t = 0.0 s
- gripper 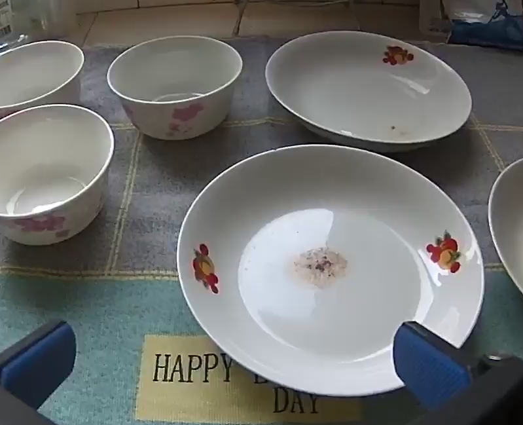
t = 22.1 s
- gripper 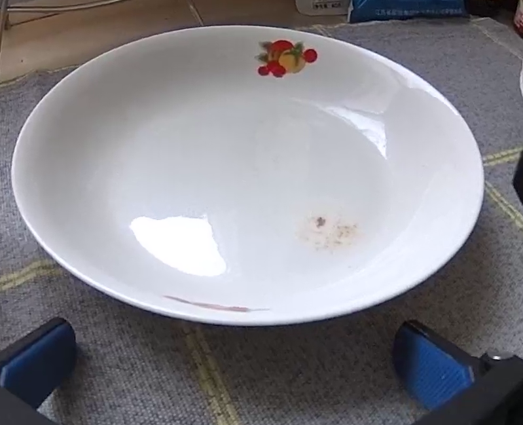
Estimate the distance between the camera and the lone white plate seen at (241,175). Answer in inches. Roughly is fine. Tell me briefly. 8 inches from the camera.
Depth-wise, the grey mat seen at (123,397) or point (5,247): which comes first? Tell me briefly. The grey mat seen at (123,397), I think.
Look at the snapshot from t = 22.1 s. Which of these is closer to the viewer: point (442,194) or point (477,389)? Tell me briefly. Going with point (477,389).
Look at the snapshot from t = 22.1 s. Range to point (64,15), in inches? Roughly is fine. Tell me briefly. It's about 13 inches away.
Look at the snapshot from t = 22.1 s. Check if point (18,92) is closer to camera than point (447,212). No.
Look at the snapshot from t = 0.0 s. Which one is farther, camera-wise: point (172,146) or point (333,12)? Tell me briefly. It's point (333,12).
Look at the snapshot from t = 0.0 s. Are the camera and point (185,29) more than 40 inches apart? No.
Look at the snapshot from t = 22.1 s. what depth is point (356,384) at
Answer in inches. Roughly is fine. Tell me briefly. 6 inches.
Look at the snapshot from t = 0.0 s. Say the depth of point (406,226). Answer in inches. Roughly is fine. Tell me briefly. 12 inches, roughly.
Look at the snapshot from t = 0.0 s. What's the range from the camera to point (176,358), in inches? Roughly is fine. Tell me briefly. Estimated at 10 inches.
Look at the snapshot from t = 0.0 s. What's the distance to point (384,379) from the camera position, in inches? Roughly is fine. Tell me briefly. I'd estimate 9 inches.
